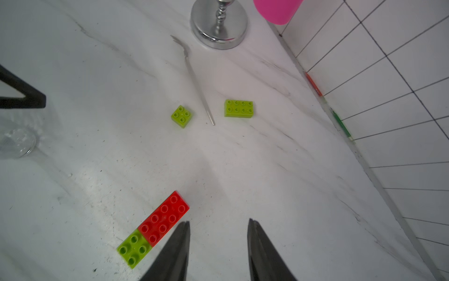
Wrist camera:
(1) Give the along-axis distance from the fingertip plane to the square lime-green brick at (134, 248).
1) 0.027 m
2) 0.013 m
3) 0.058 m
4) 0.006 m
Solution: 3
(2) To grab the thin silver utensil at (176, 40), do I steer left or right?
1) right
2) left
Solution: 2
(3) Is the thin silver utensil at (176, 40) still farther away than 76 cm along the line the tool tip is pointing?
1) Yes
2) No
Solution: 2
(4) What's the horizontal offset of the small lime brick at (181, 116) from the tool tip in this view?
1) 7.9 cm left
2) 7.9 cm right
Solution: 1
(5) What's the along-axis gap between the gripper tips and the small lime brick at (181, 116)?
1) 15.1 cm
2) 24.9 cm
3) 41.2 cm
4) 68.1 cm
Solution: 2
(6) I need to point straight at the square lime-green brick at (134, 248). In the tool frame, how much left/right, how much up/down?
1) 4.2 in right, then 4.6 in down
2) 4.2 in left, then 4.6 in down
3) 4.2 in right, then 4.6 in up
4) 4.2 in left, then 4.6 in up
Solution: 2
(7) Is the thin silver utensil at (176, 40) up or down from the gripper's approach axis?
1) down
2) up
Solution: 2
